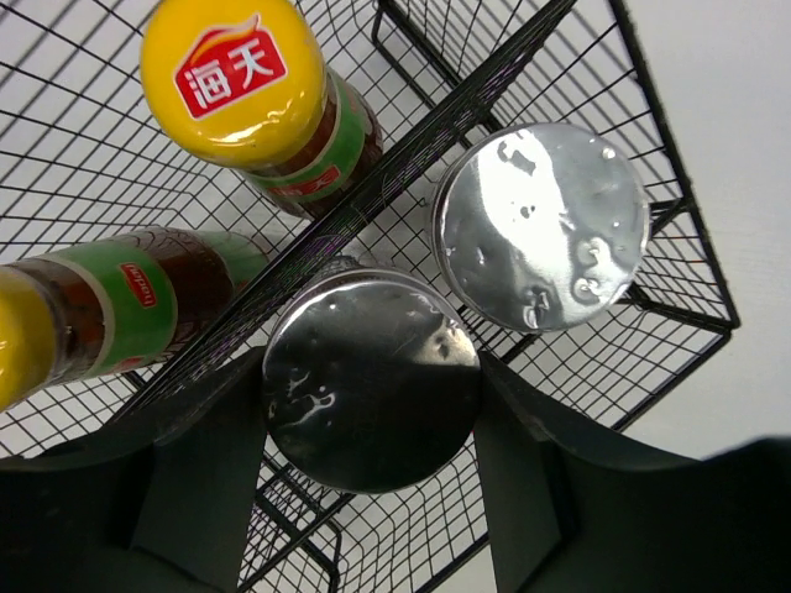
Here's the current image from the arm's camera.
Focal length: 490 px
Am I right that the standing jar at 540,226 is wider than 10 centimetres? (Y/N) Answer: N
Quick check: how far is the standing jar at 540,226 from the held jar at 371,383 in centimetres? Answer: 6.0
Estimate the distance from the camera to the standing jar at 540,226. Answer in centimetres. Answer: 12.7
